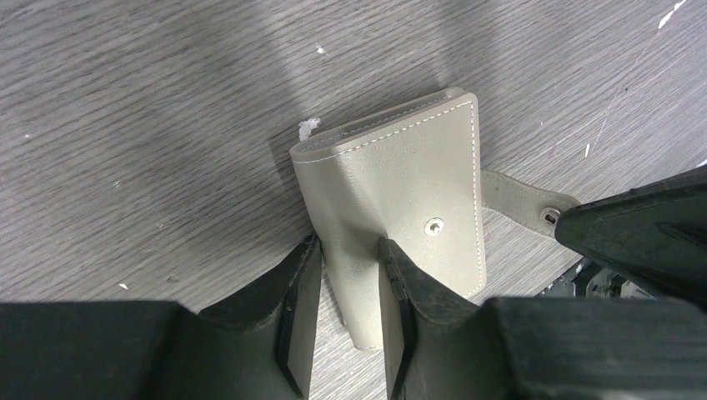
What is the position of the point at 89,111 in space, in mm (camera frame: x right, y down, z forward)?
(-74, -25, 99)

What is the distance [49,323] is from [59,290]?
10.5 centimetres

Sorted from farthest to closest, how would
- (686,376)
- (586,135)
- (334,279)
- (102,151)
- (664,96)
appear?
(664,96) → (586,135) → (334,279) → (102,151) → (686,376)

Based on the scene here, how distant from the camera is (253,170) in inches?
5.03

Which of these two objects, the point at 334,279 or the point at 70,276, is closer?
the point at 70,276

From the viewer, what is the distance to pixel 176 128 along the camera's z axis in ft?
0.365

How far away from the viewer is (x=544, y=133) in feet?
0.643

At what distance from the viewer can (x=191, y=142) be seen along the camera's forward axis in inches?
4.52

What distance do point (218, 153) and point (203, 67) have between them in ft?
0.089

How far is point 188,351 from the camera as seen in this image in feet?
0.122

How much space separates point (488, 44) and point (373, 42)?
0.057 meters

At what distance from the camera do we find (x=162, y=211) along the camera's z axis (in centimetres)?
11.9

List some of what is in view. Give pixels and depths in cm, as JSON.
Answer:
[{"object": "card holder", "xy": [417, 167], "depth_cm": 13.8}]

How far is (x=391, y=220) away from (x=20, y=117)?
0.118 meters

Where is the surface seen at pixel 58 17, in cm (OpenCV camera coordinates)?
(-7.4, -4.6, 9.0)

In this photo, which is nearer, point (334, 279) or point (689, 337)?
point (689, 337)

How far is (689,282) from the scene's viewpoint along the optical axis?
0.369 feet

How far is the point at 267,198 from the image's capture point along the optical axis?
0.441 feet
